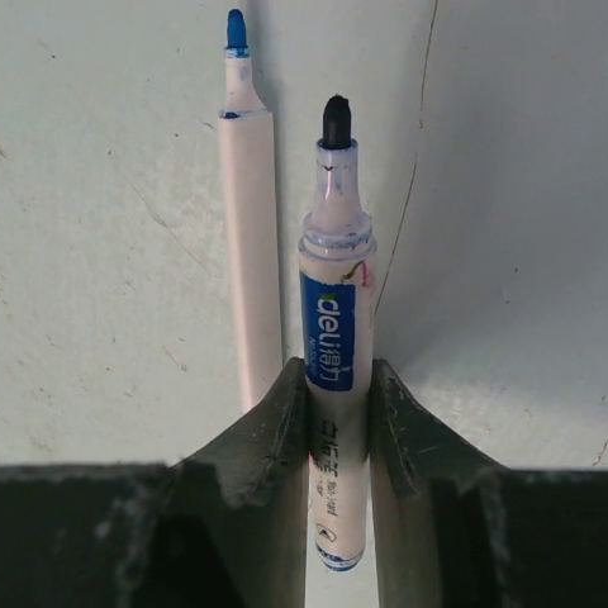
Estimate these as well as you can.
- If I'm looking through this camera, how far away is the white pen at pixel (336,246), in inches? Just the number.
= 3.9
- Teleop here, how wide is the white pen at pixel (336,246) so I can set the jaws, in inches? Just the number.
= 0.6
